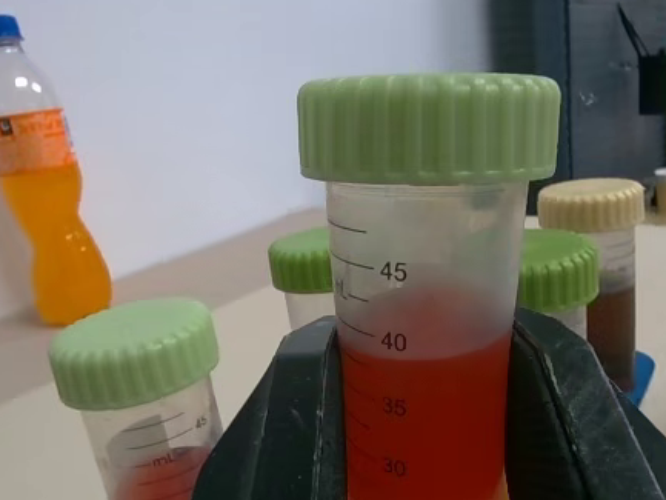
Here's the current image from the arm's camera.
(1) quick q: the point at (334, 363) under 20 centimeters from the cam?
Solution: Yes
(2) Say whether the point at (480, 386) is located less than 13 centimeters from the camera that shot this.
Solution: Yes
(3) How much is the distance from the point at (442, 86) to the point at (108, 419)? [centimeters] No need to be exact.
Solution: Looks like 10 centimeters.
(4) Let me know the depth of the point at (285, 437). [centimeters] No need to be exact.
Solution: Roughly 7 centimeters from the viewpoint.
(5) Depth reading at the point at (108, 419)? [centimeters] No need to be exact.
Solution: Depth: 12 centimeters.
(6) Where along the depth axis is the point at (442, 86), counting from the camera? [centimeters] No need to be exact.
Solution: 6 centimeters, roughly.
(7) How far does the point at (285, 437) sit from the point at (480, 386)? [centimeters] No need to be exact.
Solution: It's about 3 centimeters.
